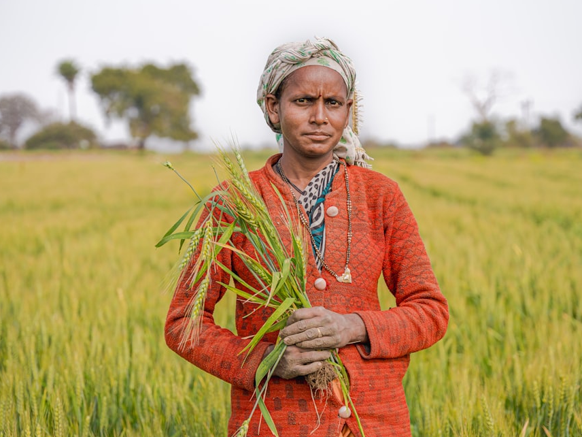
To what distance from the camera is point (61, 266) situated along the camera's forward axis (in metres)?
4.72

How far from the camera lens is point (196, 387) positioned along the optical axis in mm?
2364

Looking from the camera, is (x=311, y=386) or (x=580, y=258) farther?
(x=580, y=258)

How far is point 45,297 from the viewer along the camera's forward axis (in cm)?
379

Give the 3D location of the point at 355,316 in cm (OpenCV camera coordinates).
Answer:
(15, 22, 129)

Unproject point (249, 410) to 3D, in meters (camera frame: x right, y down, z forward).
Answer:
(-0.10, 0.47, 1.38)

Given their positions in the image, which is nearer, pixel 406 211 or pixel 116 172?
pixel 406 211

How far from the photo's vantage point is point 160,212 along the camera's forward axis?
9.16 m

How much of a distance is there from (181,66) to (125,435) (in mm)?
64674

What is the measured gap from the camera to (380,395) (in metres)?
1.36

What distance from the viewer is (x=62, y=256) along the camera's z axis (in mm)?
5285

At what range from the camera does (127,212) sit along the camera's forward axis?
9.16m

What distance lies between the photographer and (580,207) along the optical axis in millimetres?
7233

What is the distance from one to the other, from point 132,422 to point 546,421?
164 cm

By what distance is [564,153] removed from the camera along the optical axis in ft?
123

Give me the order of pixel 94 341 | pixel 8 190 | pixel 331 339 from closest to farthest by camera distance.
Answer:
pixel 331 339
pixel 94 341
pixel 8 190

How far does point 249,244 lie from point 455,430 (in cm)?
111

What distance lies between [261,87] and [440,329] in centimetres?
78

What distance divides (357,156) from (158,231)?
5211 millimetres

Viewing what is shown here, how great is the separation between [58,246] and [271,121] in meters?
4.69

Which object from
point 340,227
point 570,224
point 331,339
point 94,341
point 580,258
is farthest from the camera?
point 570,224

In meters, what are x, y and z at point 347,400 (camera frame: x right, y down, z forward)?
(0.13, 0.43, 1.33)
